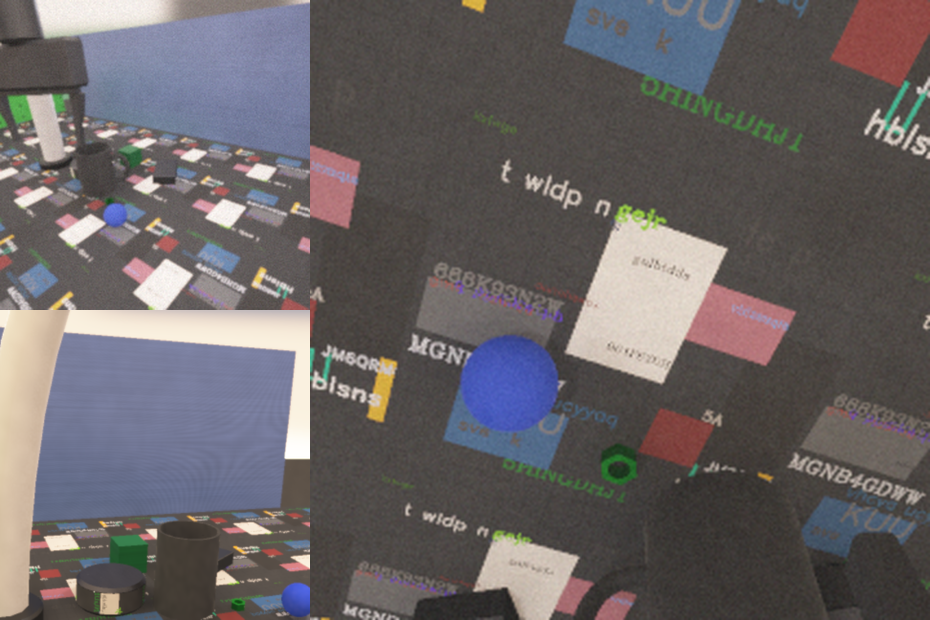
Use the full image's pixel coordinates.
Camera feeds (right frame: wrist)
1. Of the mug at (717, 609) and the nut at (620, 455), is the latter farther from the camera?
Yes.
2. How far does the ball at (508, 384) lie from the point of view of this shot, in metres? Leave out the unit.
0.263
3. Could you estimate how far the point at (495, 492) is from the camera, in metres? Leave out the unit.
0.335
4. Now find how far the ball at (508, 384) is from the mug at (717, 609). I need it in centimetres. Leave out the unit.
11.7
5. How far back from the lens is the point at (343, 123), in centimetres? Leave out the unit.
25.5
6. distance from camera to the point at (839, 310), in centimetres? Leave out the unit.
29.0
